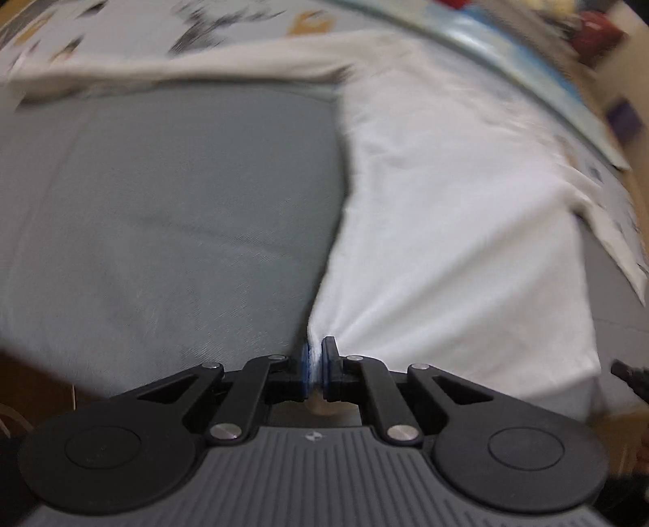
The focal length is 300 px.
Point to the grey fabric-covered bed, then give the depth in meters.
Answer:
(170, 211), 0.214 meters

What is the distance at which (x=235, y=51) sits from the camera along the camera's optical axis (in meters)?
0.288

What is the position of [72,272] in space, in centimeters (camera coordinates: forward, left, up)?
(17.9, 19.3, -0.2)

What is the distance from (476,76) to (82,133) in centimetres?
63.4

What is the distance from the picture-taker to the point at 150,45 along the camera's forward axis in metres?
0.264

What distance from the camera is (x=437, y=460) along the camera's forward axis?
49mm

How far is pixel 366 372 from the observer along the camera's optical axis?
93 millimetres

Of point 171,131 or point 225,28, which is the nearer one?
point 171,131

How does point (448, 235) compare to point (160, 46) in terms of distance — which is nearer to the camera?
point (448, 235)

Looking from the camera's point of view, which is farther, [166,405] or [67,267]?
[67,267]

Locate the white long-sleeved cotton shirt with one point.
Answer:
(454, 226)

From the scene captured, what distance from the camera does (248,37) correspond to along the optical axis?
30.4 cm

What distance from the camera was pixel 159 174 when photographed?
220mm

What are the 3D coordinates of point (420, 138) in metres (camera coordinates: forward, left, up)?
(0.299, -0.115, 0.146)

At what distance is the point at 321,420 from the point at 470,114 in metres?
0.444

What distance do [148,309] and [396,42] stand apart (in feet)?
1.732

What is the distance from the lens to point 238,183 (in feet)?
0.774

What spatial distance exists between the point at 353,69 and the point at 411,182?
0.193 m

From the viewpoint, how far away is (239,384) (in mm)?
83
